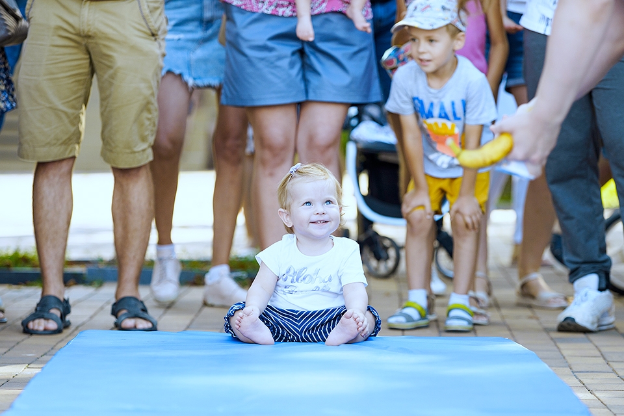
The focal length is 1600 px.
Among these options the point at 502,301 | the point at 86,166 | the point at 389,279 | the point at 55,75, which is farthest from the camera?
the point at 86,166

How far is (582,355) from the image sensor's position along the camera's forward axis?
619 centimetres

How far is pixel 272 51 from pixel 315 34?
0.22m

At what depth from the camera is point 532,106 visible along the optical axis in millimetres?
4051

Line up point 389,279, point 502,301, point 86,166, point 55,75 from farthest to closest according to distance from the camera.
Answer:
1. point 86,166
2. point 389,279
3. point 502,301
4. point 55,75

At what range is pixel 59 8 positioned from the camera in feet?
22.0

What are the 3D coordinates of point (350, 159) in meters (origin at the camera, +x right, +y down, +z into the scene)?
(0.26, -0.33, 10.88)

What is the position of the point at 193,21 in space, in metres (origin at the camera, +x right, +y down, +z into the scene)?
(-0.61, -0.96, 8.27)

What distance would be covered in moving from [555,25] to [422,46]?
10.0 ft

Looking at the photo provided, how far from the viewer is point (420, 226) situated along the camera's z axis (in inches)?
291

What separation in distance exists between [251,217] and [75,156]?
574cm

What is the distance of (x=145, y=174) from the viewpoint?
7.11 m

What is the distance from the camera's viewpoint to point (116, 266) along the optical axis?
1005cm

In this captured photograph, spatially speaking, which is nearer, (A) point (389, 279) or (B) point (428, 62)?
(B) point (428, 62)

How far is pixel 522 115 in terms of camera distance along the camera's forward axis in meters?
4.01

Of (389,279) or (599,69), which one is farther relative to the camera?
(389,279)

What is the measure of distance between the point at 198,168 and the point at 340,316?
22.3 metres

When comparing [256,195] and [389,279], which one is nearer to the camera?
[256,195]

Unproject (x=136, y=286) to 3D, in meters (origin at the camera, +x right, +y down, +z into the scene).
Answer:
(-0.78, 0.35, 7.08)

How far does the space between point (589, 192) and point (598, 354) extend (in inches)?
49.7

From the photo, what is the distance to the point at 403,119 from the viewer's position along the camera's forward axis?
739 centimetres

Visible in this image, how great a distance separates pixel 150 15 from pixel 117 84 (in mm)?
350

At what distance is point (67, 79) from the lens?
680 cm
